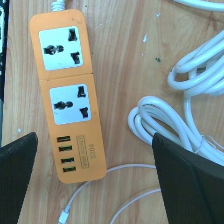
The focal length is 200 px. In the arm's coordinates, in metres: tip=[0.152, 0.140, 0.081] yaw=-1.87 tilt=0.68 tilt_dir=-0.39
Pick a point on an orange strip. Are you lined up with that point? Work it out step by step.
Orange strip: pixel (67, 98)
Where the gripper would land if lowered vertically: (92, 123)
Gap right in the image ≈ -0.023 m
Gap up in the image ≈ 0.024 m
Image right, in the arm's axes = (cos(yaw), sin(yaw)) = (cos(-1.87), sin(-1.87)) = (-0.295, -0.956)
Image up, in the arm's axes = (-sin(yaw), cos(yaw)) = (0.956, -0.295)
Move = gap right × image right + gap up × image up = -0.023 × (-0.295, -0.956) + 0.024 × (0.956, -0.295) = (0.030, 0.015) m
Target = tip + move = (0.152, 0.140) + (0.030, 0.015) = (0.182, 0.155) m
Distance to move = √(0.030² + 0.015²) = 0.034 m
Lined up (within 0.02 m)? 0.034 ≥ 0.02, so no
